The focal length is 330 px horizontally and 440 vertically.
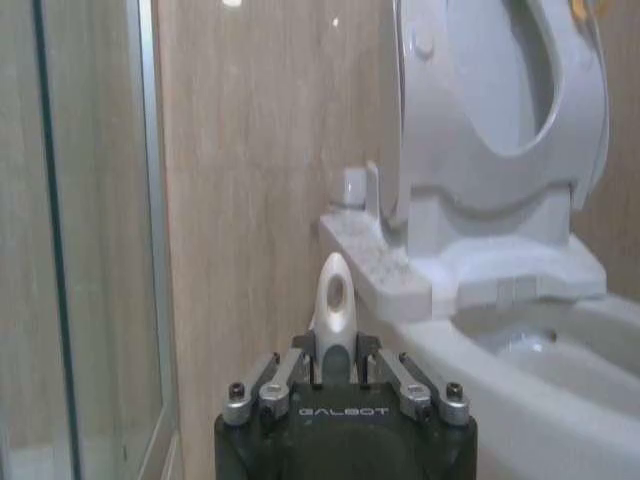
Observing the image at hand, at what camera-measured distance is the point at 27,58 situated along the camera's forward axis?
33.0cm

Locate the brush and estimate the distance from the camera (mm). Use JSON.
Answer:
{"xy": [332, 300], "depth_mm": 203}

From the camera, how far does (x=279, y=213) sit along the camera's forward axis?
768 mm

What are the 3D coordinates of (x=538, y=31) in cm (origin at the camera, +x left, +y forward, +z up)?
(-39.6, 58.2, 29.2)

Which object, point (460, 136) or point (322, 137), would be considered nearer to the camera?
point (460, 136)

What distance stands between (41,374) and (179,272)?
1.180 ft

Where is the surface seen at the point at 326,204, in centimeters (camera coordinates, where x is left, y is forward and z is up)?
(-1.3, 79.9, 7.5)

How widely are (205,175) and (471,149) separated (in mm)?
545

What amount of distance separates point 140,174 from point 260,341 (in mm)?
373

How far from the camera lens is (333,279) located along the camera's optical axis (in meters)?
0.205

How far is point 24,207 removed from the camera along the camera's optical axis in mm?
330

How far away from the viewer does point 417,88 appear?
472mm

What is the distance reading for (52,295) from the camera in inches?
15.29

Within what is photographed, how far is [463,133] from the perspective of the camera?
0.490 meters

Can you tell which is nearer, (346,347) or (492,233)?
(346,347)

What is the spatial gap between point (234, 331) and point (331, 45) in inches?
22.22

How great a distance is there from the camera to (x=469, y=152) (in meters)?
0.496

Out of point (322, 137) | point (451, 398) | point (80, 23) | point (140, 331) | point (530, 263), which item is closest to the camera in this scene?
point (451, 398)
